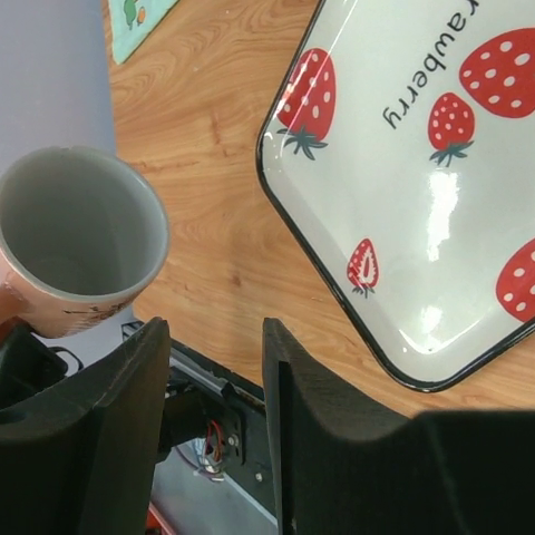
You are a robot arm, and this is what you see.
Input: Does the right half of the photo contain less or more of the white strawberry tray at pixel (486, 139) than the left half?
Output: more
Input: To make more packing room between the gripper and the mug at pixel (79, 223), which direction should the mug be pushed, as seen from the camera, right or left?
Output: left
